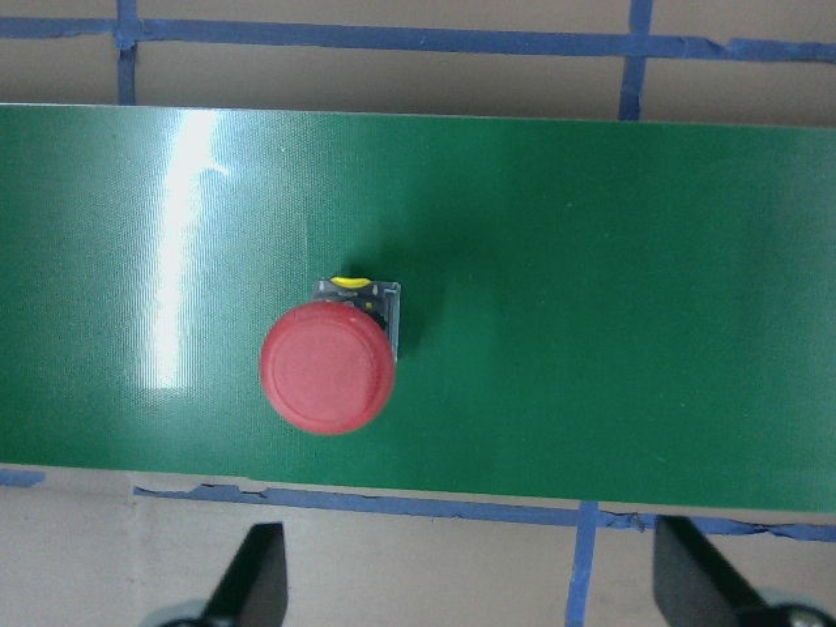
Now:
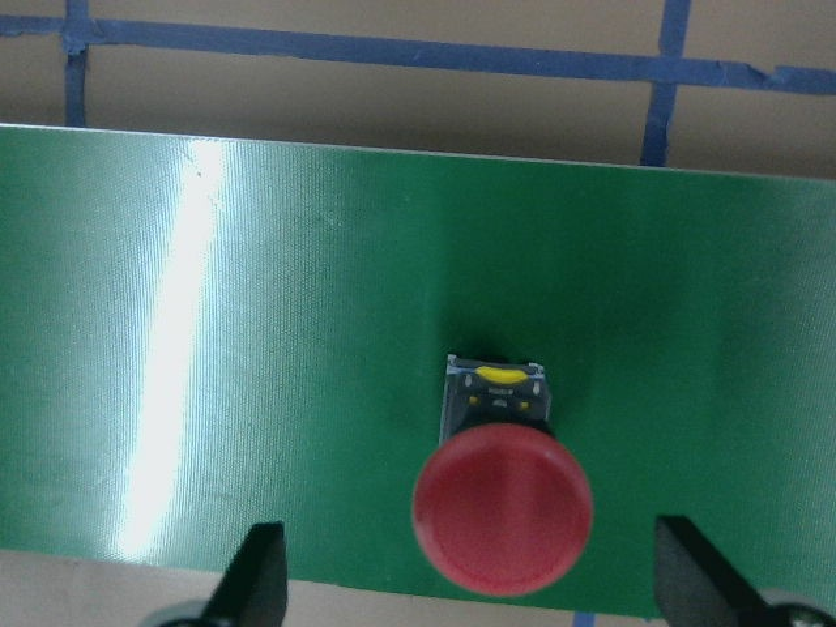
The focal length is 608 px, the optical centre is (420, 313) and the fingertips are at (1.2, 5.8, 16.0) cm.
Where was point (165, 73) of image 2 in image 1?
[204, 63]
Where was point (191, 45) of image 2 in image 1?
[226, 38]
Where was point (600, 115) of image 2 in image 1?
[581, 86]
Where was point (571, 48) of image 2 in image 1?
[554, 30]
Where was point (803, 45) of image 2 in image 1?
[756, 19]
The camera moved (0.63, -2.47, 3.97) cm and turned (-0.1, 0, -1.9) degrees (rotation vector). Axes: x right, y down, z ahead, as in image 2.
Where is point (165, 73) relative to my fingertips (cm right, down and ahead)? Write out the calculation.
Same point in image 1: (204, 63)
Lens distortion: small
With the camera's turn undone = (204, 63) rotated by (0.1, 0, 1.9) degrees = (212, 55)
Shift in x = 212 - 165 = 47 px
Pixels from centre = 212 - 420 = -208 px
Depth = (focal length · move right - pixels from centre · move ahead) / shift = (608 · 0.63 - (-208) · 3.97) / 47 = (383.04 - (-825.76)) / 47 = 1208.8 / 47 = 25.7 cm
Right of the camera = (x - centre x) · depth / focal length = (165 - 420) · 25.7 / 608 = -10.8 cm
Down from the camera = (y - centre y) · depth / focal length = (73 - 313) · 25.7 / 608 = -10.1 cm
Offset = (right, down, depth) - fingertips = (-10.8, -10.1, 25.7) - (1.2, 5.8, 16.0) = (-12.0, -15.9, 9.7) cm
Between the fingers? no
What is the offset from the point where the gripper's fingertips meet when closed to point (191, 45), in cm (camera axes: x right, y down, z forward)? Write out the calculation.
Same point in image 1: (226, 38)
Lens distortion: small
With the camera's turn undone = (226, 38) rotated by (0.1, 0, 1.9) degrees = (235, 30)
Shift in x = 235 - 191 = 44 px
Pixels from centre = 235 - 420 = -185 px
Depth = (focal length · move right - pixels from centre · move ahead) / shift = (608 · 0.63 - (-185) · 3.97) / 44 = (383.04 - (-734.45)) / 44 = 1117.49 / 44 = 25.4 cm
Right of the camera = (x - centre x) · depth / focal length = (191 - 420) · 25.4 / 608 = -9.6 cm
Down from the camera = (y - centre y) · depth / focal length = (45 - 313) · 25.4 / 608 = -11.2 cm
Offset = (right, down, depth) - fingertips = (-9.6, -11.2, 25.4) - (1.2, 5.8, 16.0) = (-10.8, -17.0, 9.4) cm
Between the fingers? no
